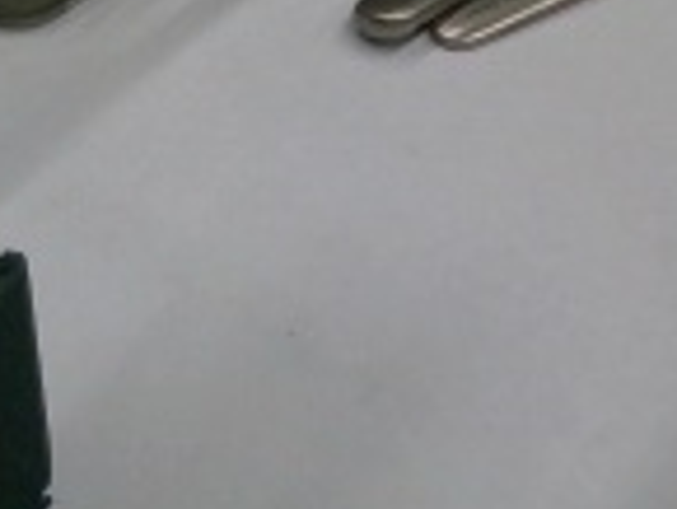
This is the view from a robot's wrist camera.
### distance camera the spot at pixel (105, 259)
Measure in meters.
0.188 m from the camera.

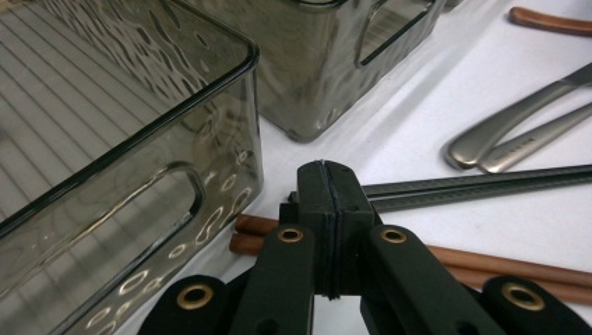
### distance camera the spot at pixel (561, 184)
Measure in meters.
0.155 m from the camera.

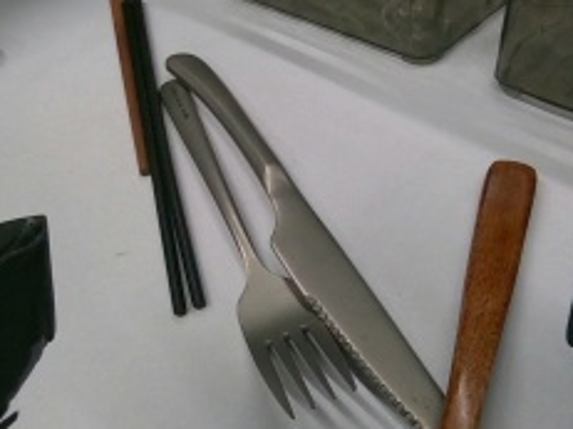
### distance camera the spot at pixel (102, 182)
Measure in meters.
0.229 m from the camera.

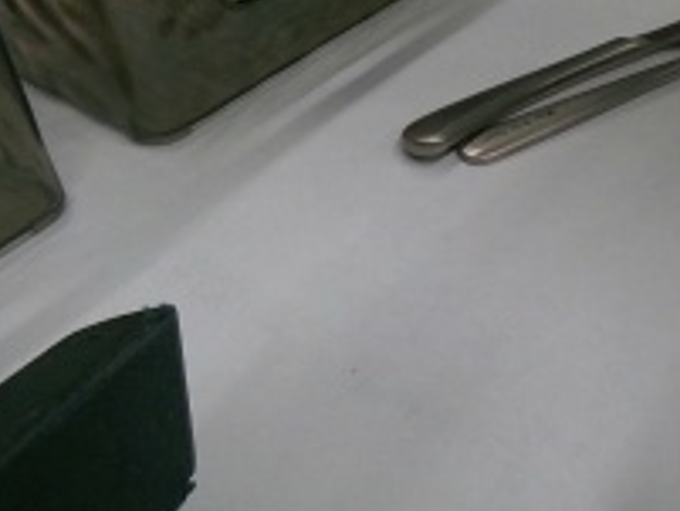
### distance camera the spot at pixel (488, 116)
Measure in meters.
0.236 m from the camera.

